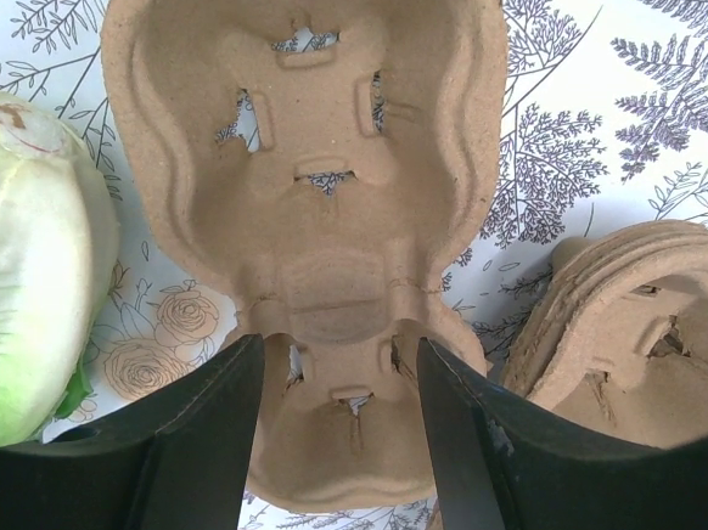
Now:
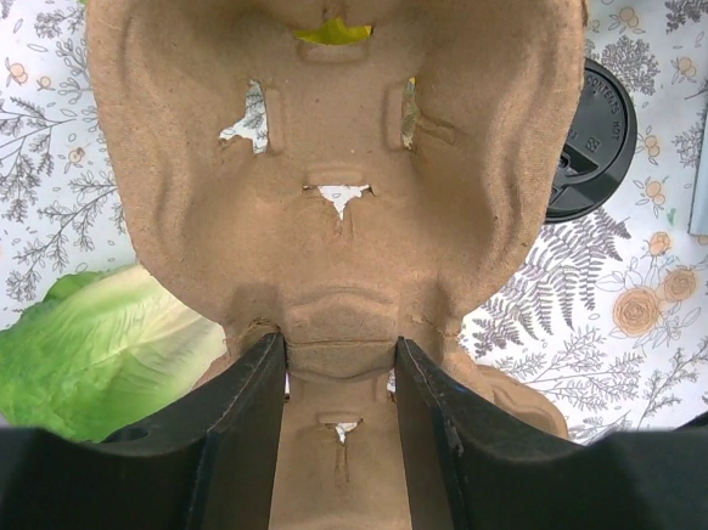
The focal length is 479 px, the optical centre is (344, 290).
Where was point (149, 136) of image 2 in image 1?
moved
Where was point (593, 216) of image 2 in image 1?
out of view
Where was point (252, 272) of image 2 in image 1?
moved
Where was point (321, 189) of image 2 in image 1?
moved
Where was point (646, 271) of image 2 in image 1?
out of view
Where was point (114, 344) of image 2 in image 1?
out of view
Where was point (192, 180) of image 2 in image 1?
moved
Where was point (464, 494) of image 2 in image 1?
on the gripper
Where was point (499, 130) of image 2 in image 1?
moved
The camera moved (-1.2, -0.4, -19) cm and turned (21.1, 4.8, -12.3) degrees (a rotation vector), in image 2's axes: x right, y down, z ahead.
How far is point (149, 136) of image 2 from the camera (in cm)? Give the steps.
Same point in image 1: it moved, so can't triangulate
Estimated depth ~ 10.8 cm
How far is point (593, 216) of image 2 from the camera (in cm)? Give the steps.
Same point in image 1: out of view, so can't triangulate
Estimated depth ~ 37.5 cm
